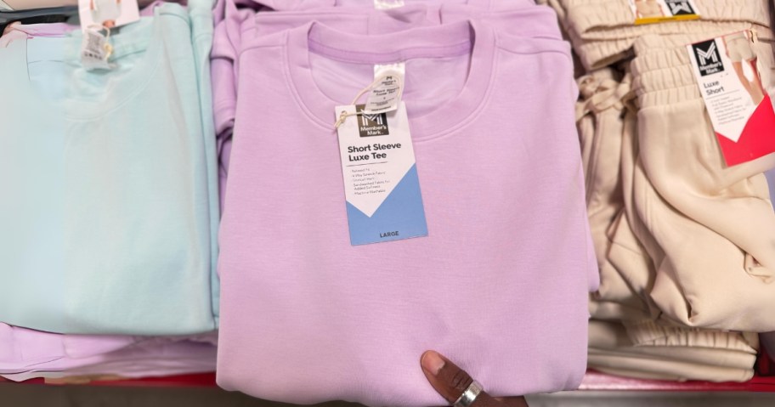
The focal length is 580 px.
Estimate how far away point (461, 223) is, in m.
0.48
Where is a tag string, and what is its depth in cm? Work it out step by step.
Location: (358, 97)
Opposite edges: (334, 127), (385, 74)
Apparent size = √((385 − 334)² + (127 − 74)²) = 74 px
Actual size ≈ 6.2 cm
Distance = focal length × actual size / apparent size = 580 × 6.2 / 74 = 48.6 cm
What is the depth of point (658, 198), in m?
0.53
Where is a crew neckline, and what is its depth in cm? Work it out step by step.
Location: (394, 53)
Opposite edges: (285, 65), (491, 70)
Apparent size = √((491 − 285)² + (70 − 65)²) = 206 px
Actual size ≈ 17.8 cm
Distance = focal length × actual size / apparent size = 580 × 17.8 / 206 = 50.1 cm
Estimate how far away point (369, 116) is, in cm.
49.4
